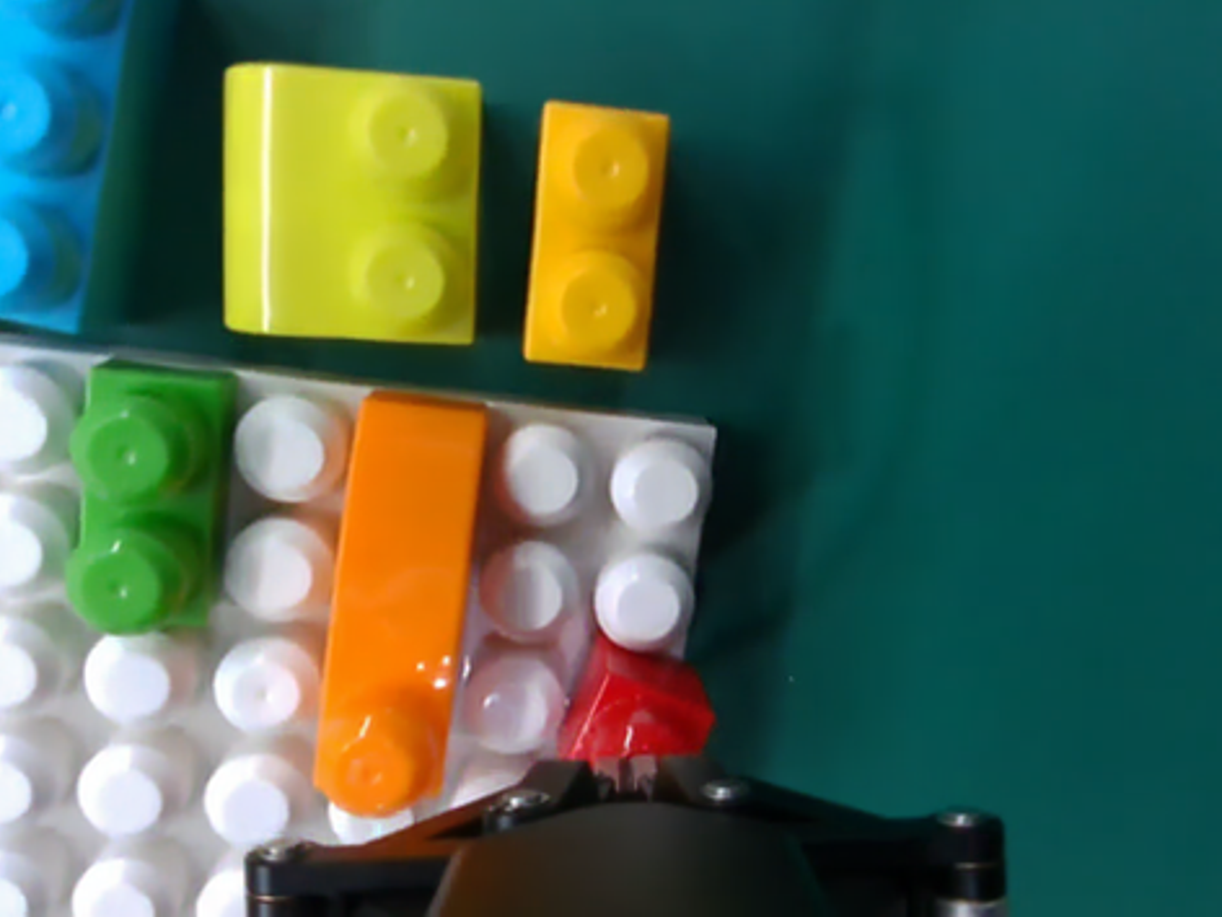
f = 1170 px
The width across the orange block at [399, 599] works out to 32 mm.
Lengthwise, the orange block at [399, 599] comes in at around 102 mm.
Taking depth into account, the red block at [638, 705] and the orange block at [399, 599] are 66 mm apart.
